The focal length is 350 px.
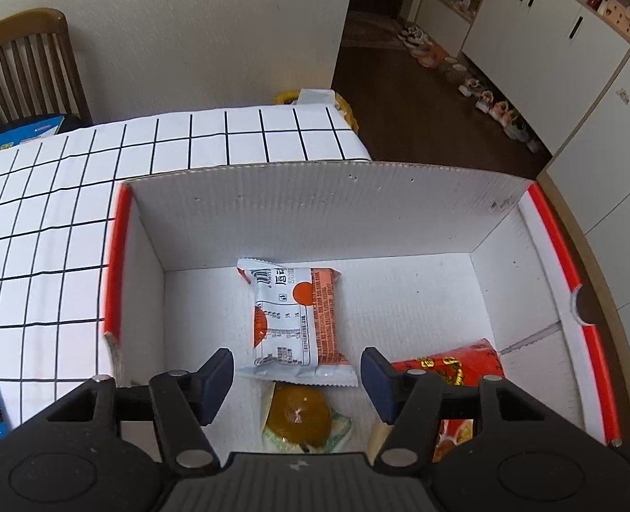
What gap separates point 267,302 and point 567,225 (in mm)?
1783

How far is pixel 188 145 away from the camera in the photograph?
0.320 meters

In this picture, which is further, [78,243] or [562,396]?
[78,243]

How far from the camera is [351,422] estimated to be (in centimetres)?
20.8

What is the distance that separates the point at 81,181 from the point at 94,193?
0.088ft

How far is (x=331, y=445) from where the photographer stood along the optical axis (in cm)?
19.1

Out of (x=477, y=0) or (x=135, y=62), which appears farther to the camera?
(x=477, y=0)

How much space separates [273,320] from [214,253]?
6.8 cm

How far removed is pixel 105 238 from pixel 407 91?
190.3cm

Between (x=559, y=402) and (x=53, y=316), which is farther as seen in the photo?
(x=53, y=316)

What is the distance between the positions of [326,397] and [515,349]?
0.516 ft

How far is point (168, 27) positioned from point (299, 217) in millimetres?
907

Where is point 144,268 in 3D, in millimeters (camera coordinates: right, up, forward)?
(-102, -7, 190)

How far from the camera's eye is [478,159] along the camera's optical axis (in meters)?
1.572

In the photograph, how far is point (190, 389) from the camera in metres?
0.093

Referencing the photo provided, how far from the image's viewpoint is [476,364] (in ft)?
0.637

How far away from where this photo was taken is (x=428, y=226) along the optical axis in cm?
25.7

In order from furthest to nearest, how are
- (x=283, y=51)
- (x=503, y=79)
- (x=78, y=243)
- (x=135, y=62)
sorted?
(x=503, y=79)
(x=283, y=51)
(x=135, y=62)
(x=78, y=243)

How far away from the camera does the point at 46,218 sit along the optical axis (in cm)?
25.7

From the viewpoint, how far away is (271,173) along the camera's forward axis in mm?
185

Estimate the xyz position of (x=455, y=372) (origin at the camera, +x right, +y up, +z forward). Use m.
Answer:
(0.085, -0.068, 0.188)

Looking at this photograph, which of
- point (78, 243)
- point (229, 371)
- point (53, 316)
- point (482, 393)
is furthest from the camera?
point (78, 243)

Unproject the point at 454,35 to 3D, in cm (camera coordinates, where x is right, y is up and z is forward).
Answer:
(95.9, 149.7, 187.5)
